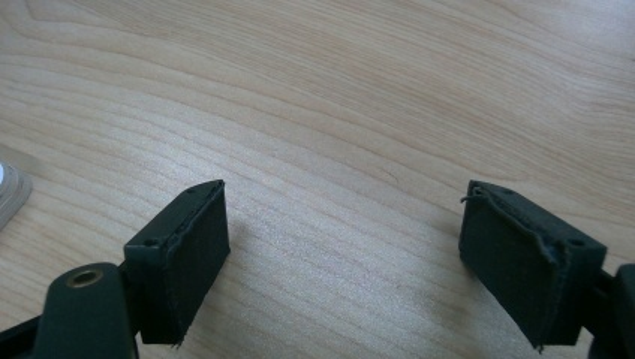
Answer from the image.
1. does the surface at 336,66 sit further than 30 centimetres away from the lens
No.
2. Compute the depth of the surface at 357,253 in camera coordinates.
10.2 centimetres.
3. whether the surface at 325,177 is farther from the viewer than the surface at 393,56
No.
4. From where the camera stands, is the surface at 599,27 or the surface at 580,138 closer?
The surface at 580,138.
